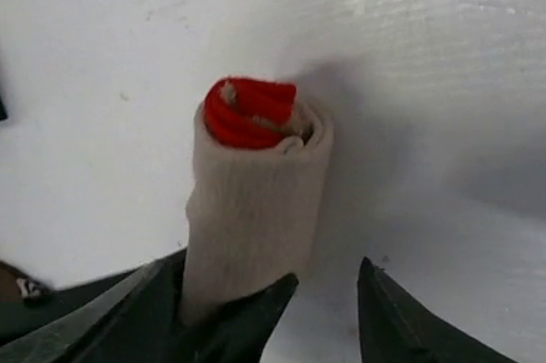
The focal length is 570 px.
[request] Approach-axis distance from fingertips to the red fabric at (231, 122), please.
[reply] 4 cm
[request] Check whether the beige sock sits less than 5 cm away from the jaw tips.
1. No 2. Yes
[reply] 2
